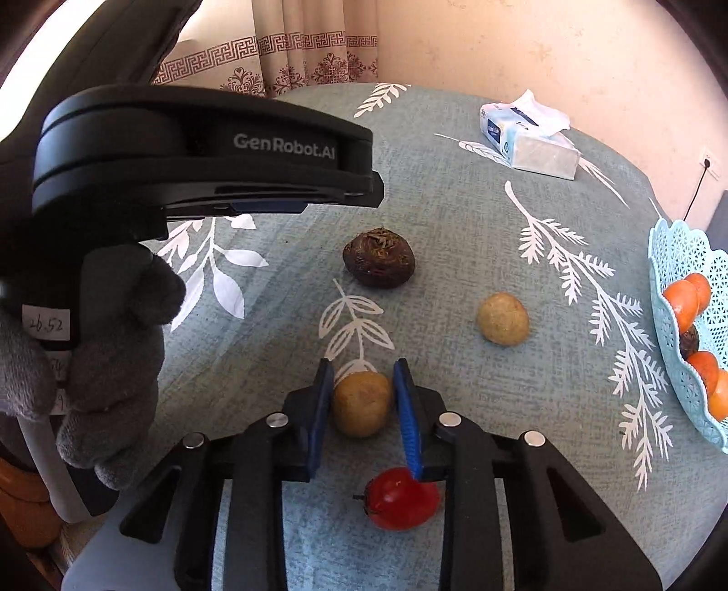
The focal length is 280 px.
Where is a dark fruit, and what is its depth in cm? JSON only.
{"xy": [377, 257], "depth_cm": 14.9}
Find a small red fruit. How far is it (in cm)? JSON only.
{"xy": [398, 503], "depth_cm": 7.6}
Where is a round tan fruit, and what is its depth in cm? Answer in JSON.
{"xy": [362, 397], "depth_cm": 10.4}
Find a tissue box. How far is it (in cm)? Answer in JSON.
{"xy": [514, 134], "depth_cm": 22.0}
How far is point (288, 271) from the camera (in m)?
0.17
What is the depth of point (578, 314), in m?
0.14
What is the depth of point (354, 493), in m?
0.09
